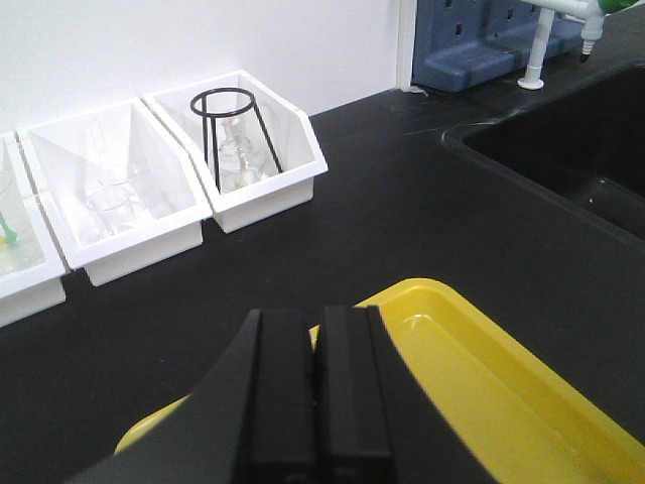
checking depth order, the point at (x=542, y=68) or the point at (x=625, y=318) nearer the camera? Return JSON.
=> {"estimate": "point at (x=625, y=318)"}
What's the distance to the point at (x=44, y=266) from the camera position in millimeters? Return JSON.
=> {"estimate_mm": 483}
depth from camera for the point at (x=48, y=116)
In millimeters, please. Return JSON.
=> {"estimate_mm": 628}
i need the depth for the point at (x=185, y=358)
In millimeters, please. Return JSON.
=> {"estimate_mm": 469}
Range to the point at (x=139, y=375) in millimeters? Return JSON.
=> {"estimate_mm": 457}
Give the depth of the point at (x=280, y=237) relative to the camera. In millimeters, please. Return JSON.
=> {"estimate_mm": 600}
